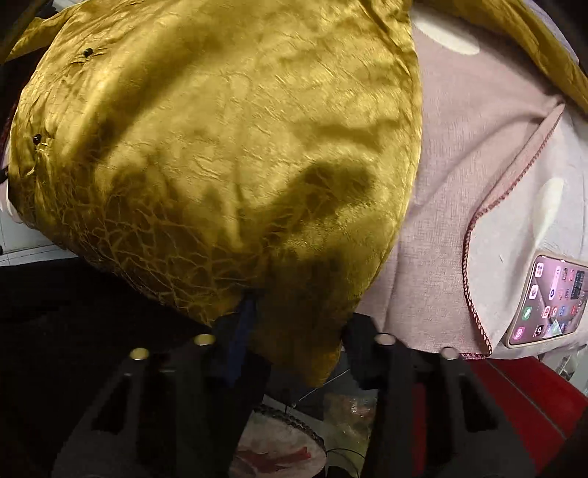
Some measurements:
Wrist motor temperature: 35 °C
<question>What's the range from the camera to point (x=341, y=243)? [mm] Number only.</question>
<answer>100</answer>
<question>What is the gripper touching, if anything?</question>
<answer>The shiny yellow fabric</answer>
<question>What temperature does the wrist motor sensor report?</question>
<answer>35 °C</answer>
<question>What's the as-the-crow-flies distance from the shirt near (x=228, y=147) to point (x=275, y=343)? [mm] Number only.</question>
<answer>105</answer>
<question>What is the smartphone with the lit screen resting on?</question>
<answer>The pale cloth with large white spots</answer>
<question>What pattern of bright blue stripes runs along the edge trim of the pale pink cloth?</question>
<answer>None; the trim is dark red.</answer>
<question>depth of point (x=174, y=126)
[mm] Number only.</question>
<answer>101</answer>
